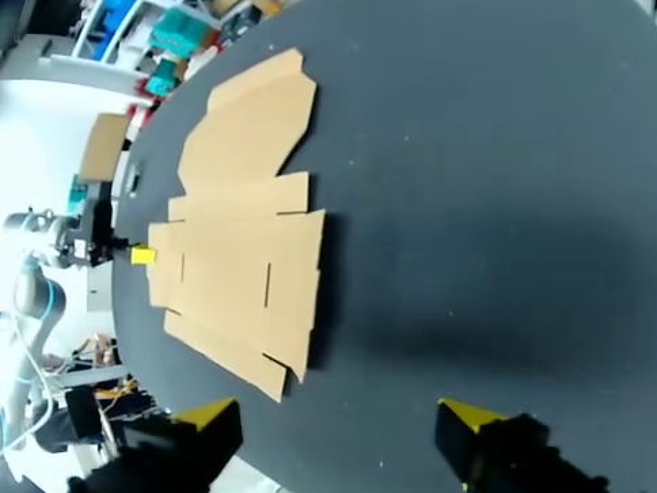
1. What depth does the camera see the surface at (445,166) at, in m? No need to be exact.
0.19
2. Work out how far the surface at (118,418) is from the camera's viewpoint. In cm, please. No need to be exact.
159
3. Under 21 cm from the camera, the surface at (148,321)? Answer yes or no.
no
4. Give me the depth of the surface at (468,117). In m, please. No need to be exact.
0.18
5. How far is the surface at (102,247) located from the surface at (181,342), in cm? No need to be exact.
22
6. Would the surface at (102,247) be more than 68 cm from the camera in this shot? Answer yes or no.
no
